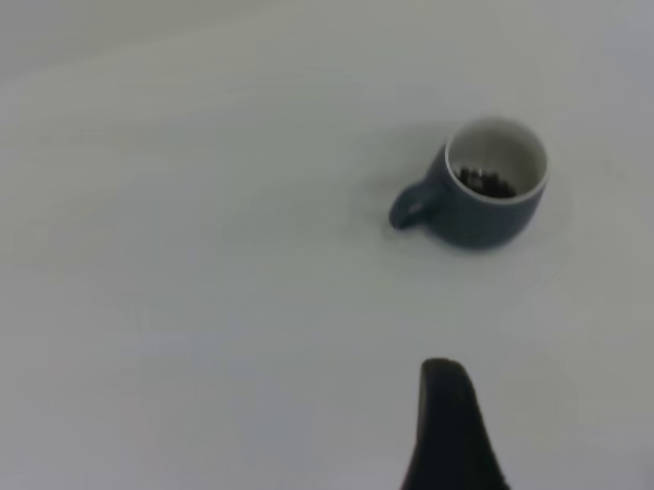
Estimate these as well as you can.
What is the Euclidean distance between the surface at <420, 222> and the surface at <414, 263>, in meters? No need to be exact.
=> roughly 0.04 m
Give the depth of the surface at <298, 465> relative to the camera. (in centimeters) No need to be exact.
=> roughly 49 cm
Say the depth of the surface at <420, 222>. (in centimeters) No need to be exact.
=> roughly 56 cm
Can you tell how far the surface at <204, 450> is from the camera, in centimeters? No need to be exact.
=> roughly 49 cm
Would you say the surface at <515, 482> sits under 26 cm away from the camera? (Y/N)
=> N
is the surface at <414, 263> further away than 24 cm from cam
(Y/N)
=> Y
